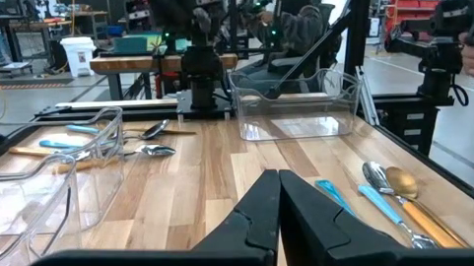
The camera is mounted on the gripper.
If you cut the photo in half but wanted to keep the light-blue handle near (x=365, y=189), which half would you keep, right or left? right
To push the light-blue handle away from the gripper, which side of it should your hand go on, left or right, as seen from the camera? left
